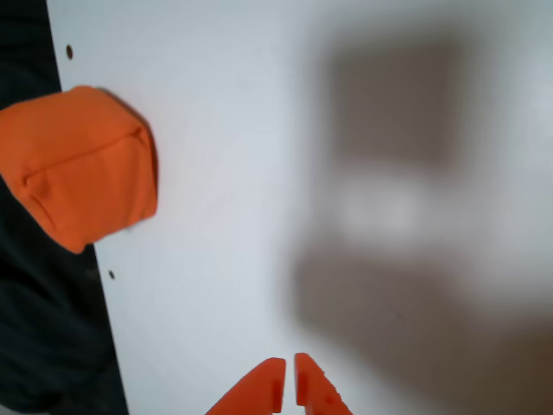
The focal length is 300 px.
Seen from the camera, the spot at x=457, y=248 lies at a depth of 9 cm.
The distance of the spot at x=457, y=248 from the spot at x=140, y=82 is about 14 cm.
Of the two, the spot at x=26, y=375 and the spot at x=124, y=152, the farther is the spot at x=26, y=375.
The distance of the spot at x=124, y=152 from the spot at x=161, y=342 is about 14 cm.
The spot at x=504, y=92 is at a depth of 7 cm.
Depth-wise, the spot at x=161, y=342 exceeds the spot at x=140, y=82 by 7 cm.
